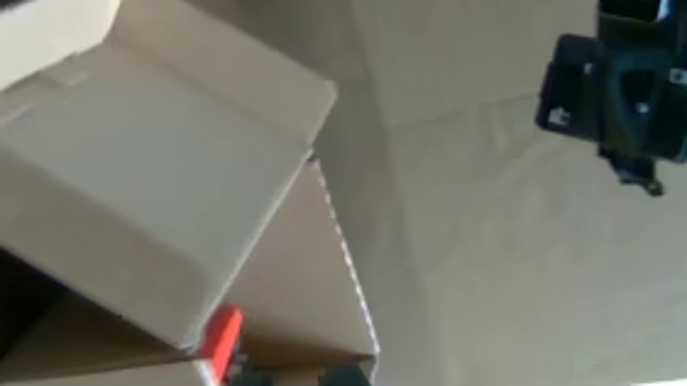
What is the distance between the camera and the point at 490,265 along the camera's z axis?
110.8 centimetres

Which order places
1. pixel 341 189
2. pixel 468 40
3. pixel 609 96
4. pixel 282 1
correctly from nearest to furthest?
pixel 609 96
pixel 282 1
pixel 341 189
pixel 468 40

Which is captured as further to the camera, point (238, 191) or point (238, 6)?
point (238, 6)

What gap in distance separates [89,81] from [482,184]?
0.767m

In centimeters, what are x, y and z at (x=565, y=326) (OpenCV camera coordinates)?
(29.6, 17.7, 110.7)

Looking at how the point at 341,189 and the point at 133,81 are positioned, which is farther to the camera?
the point at 341,189

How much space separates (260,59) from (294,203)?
8.4 cm

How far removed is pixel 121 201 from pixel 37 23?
3.87 inches

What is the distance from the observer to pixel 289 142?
427 millimetres

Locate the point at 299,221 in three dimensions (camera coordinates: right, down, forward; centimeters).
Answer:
(-2.6, 1.5, 45.5)

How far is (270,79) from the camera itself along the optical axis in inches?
16.78

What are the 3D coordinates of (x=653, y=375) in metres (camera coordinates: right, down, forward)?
(0.407, 0.238, 1.099)

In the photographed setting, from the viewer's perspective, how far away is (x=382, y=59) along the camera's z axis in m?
1.075

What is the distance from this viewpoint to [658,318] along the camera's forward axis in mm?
1080

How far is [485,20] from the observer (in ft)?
3.408

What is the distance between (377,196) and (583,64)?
488mm

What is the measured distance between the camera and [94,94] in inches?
14.87

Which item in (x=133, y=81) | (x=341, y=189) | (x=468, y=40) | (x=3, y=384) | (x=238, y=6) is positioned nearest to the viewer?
(x=3, y=384)

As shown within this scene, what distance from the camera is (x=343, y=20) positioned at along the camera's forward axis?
102.5cm

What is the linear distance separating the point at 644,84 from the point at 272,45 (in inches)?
13.50

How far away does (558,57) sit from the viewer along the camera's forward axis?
21.91 inches

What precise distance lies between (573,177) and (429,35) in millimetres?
264

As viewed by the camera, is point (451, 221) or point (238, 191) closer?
point (238, 191)
